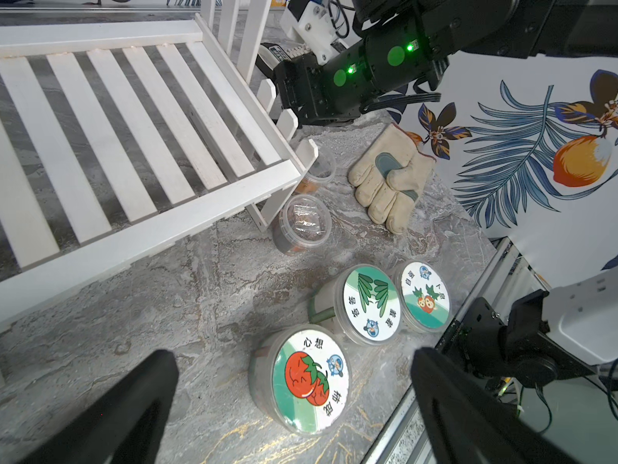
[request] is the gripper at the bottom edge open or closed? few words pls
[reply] It's open.
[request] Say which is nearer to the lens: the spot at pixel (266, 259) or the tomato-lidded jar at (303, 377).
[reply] tomato-lidded jar at (303, 377)
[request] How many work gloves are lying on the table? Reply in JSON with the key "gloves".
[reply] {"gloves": 1}
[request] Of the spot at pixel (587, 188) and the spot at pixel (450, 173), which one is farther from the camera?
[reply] spot at pixel (450, 173)
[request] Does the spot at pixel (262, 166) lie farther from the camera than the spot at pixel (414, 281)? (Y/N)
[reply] N
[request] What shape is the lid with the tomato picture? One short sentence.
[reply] The lid is round.
